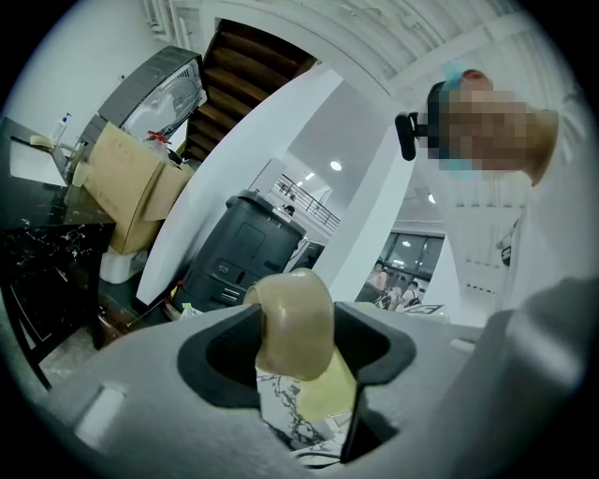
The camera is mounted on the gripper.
At what distance from the camera does the dark grey machine at x=245, y=245 appear? Use a full sentence. -> In camera coordinates, the dark grey machine at x=245, y=245 has a depth of 80 centimeters.
What's the 3D distance the dark grey machine at x=245, y=245 to pixel x=300, y=153? Use a full sentence. -> Between the dark grey machine at x=245, y=245 and pixel x=300, y=153, the distance is 581 centimeters.
I'd like to know the distance between pixel x=258, y=181 and pixel x=343, y=156. Use a full sentence. -> As the crow flies, pixel x=258, y=181 to pixel x=343, y=156 is 434 centimeters.
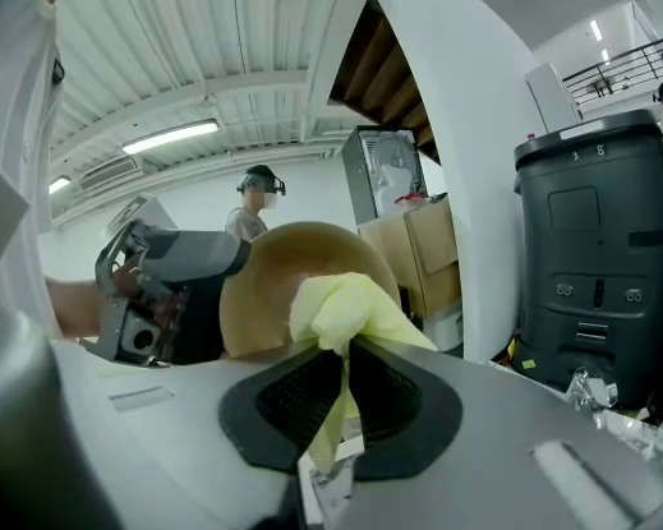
At what distance from the camera does pixel x=463, y=78 appear? Use a full sentence. -> In camera coordinates, pixel x=463, y=78 has a depth of 54 centimeters.
What's the 3D distance pixel x=401, y=157 to pixel x=335, y=79? Use a full sentence. -> Between pixel x=401, y=157 and pixel x=335, y=79, the distance is 125 centimeters.
I'd like to know the distance between pixel x=357, y=82 and pixel x=339, y=72. Use a full sentence. -> As the crow flies, pixel x=357, y=82 to pixel x=339, y=72 is 23 centimeters.
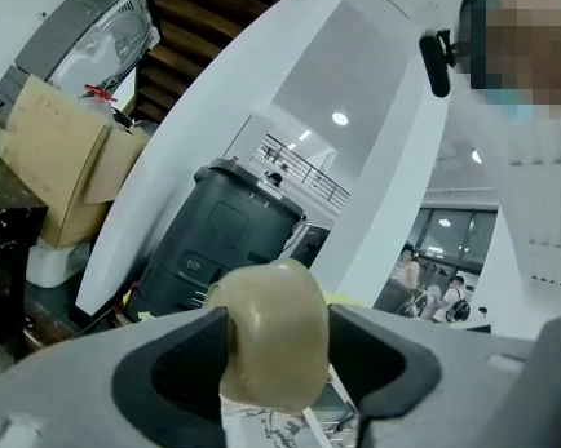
At what distance from the camera does the railing at x=308, y=165 appear? Use a full sentence. -> In camera coordinates, the railing at x=308, y=165 has a depth of 575 centimeters.
What's the 3D distance the recessed ceiling light at x=341, y=118 to the railing at x=308, y=165? Use a full sentence. -> Between the recessed ceiling light at x=341, y=118 and the railing at x=308, y=165, the distance is 174 centimeters.
I'd like to know the distance between pixel x=414, y=200 and pixel x=326, y=273. Use a full sentence. -> As the crow flies, pixel x=414, y=200 to pixel x=326, y=273 is 47 centimeters.
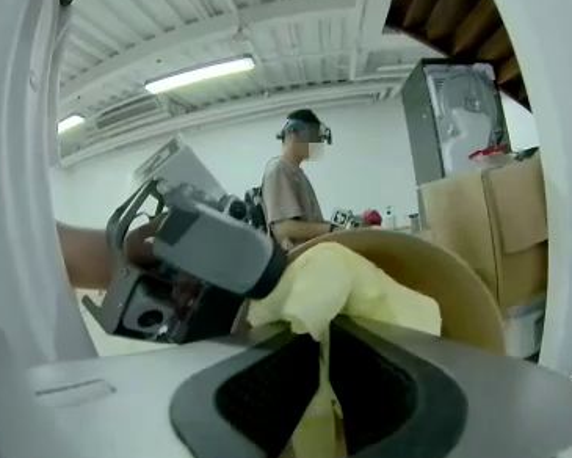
At what distance from the camera does pixel x=539, y=239 appear? Use a full sentence. -> In camera coordinates, pixel x=539, y=239 has a depth of 46 centimeters.
What's the 3D distance pixel x=372, y=171 to the cloth at x=348, y=289? Use a full sentence. -> Between pixel x=372, y=171 and the cloth at x=348, y=289, the distance is 332 centimeters.
I'd like to know the distance between pixel x=268, y=135 and pixel x=539, y=239. Use a full sentence. -> As the crow flies, pixel x=268, y=135 to pixel x=539, y=239 is 331 centimeters.
